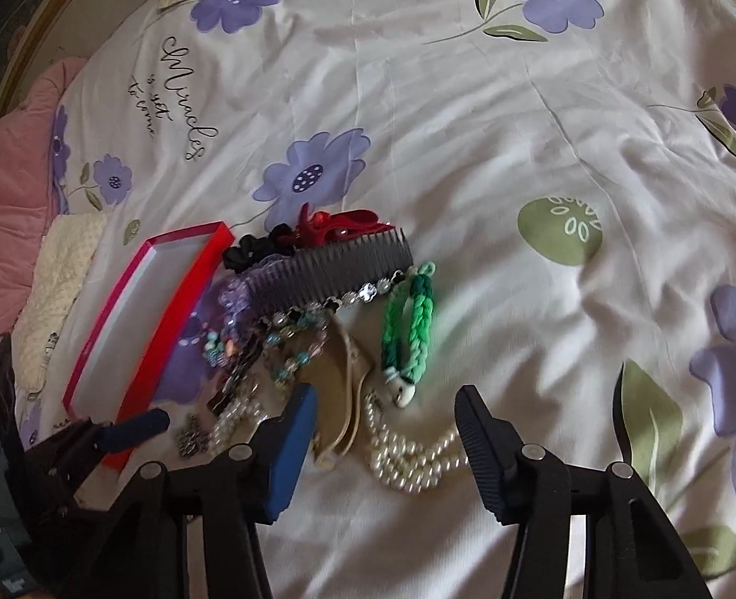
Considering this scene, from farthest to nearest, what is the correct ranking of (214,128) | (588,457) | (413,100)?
(214,128) → (413,100) → (588,457)

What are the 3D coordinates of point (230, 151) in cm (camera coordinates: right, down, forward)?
(-21.3, -22.7, 42.6)

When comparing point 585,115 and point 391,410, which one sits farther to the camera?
point 585,115

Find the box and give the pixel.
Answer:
[153, 315]

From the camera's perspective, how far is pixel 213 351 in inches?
10.11

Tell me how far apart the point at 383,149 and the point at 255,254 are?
0.180m

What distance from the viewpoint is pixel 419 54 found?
352 mm

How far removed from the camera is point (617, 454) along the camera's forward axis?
102mm

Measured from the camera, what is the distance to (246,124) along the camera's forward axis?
42.3cm

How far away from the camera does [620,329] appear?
15.0cm

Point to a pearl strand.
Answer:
[413, 456]

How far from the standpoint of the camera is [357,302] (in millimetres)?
222

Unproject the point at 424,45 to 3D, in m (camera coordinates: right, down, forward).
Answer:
(0.074, -0.363, 0.348)

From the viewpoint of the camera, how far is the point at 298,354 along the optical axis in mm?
190

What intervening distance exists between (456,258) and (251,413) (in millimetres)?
182

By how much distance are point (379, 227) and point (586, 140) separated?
245 millimetres

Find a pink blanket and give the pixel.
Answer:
(7,200)

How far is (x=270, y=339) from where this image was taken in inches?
8.21

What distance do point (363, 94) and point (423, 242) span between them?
27.8cm

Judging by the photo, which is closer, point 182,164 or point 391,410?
point 391,410

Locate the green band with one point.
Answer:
[408, 315]
